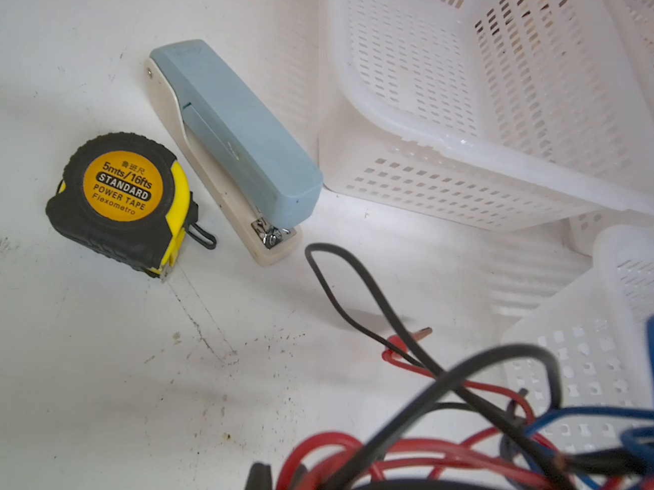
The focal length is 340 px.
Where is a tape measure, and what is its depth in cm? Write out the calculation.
Location: (124, 207)
Opposite edges: (115, 258), (167, 149)
Apparent size = √((167 - 115)² + (258 - 149)²) = 121 px
Actual size ≈ 6.8 cm
Distance = focal length × actual size / apparent size = 340 × 6.8 / 121 = 19.1 cm
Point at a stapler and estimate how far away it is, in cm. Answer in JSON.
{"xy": [261, 176], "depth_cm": 18.8}
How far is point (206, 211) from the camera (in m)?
0.237
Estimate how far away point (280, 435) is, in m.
0.205
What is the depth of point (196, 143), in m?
0.234
